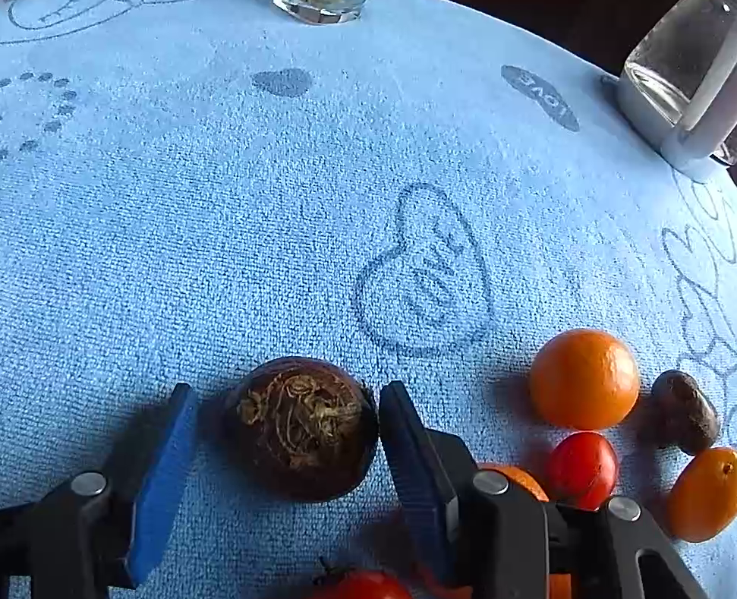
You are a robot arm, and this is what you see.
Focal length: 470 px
Check: the small tomato located at (x=583, y=468) nearer than 0.3 metres to camera? (yes/no)
Answer:
Yes.
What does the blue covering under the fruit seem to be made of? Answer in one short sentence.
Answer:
It seems to be made of a soft, textured fabric like terry cloth.
The dark brown round fruit located at (x=302, y=430) is how far from pixel (x=338, y=420) in m?
Answer:
0.009 metres.
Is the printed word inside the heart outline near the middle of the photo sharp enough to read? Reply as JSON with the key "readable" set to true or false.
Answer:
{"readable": true}
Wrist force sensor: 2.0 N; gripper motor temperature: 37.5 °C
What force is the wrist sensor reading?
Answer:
The wrist force sensor reads 2.0 N.
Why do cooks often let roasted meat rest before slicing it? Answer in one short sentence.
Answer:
Resting helps the meat keep more of its juices when it is cut.
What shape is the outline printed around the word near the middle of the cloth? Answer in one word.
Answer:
Heart
